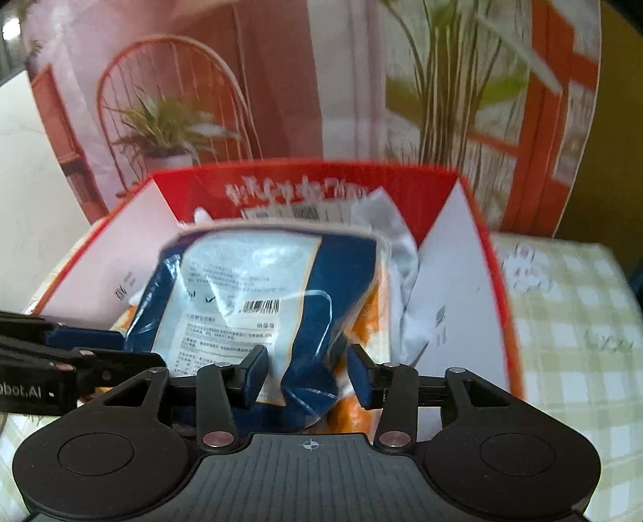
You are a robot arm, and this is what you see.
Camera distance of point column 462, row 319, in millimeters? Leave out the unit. 161
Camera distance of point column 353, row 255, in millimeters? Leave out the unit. 198
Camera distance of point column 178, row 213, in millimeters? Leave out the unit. 308
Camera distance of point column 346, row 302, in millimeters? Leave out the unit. 174
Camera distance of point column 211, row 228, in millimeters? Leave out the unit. 233
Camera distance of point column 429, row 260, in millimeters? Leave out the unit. 241
